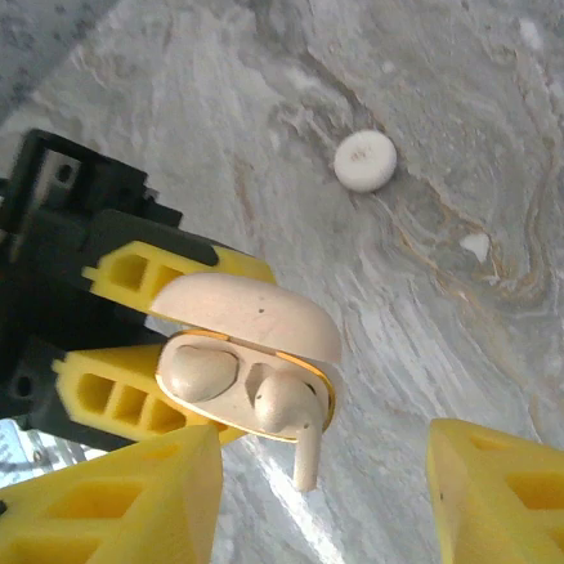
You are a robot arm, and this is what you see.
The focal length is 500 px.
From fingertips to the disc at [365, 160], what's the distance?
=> 312 mm
